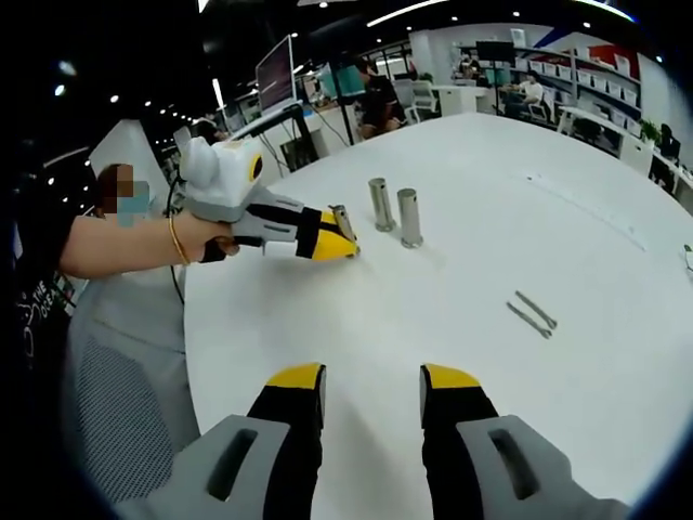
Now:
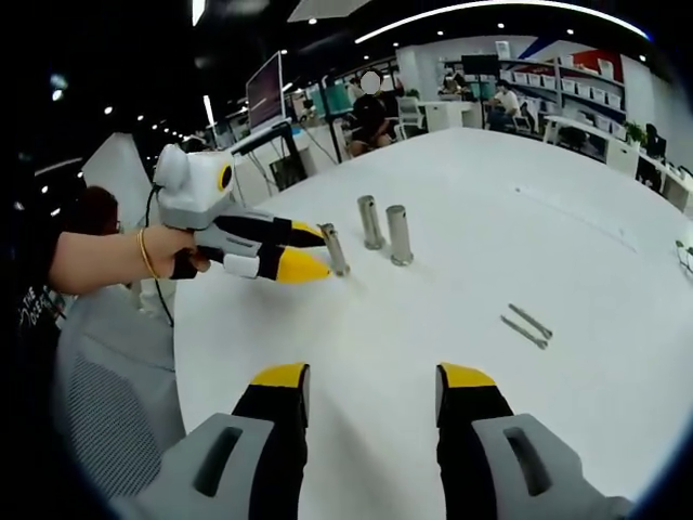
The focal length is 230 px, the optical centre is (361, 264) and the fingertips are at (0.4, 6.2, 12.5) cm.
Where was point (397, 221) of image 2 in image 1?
[408, 205]
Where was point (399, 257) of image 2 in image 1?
[408, 240]
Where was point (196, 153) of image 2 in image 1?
[221, 144]
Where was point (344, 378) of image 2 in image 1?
[353, 360]
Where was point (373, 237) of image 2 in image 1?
[383, 220]
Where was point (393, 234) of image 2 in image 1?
[404, 217]
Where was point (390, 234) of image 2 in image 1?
[401, 217]
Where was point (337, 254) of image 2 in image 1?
[348, 235]
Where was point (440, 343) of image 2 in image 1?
[446, 330]
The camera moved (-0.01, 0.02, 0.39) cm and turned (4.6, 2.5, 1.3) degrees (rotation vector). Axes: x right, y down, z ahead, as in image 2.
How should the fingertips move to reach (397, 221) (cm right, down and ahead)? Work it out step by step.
Match in image 1: (408, 205)
Lens distortion: small
Corrected for the turn = (408, 205) rotated by (-4.6, -2.5, -1.3) degrees = (396, 224)
Parallax in y = 224 - 221 = 3 px, too small to triangulate
Estimated depth ~ 21.8 cm
Right of the camera ~ 3.6 cm
Down from the camera ~ -4.2 cm
From the fingertips = (right, down, depth) - fingertips = (3.6, -4.2, 21.8) - (0.4, 6.2, 12.5) = (3.2, -10.4, 9.3) cm
Between the fingers? no
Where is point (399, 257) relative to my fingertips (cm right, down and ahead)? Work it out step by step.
Match in image 1: (408, 240)
Lens distortion: small
Corrected for the turn = (408, 240) rotated by (-4.6, -2.5, -1.3) degrees = (397, 258)
Parallax in x = 397 - 399 = -2 px, too small to triangulate
Estimated depth ~ 24.7 cm
Right of the camera = (x - centre x) * depth / focal length = (399 - 361) * 24.7 / 230 = 4.1 cm
Down from the camera = (y - centre y) * depth / focal length = (257 - 264) * 24.7 / 230 = -0.8 cm
From the fingertips = (right, down, depth) - fingertips = (4.1, -0.8, 24.7) - (0.4, 6.2, 12.5) = (3.7, -7.0, 12.2) cm
Between the fingers? no
